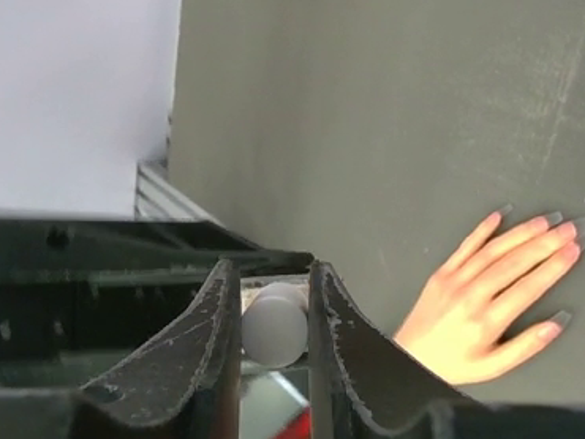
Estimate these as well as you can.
In camera coordinates, the spot at pixel x=266, y=11 has a depth of 63cm.
Seen from the camera, the spot at pixel x=565, y=119 lies at a depth of 40cm.
The camera sees the spot at pixel x=509, y=75 at a depth of 43cm.
The depth at the spot at pixel x=505, y=215 is 45cm.
The direct distance between the spot at pixel x=565, y=119 and the spot at pixel x=266, y=11 works out to 34cm.
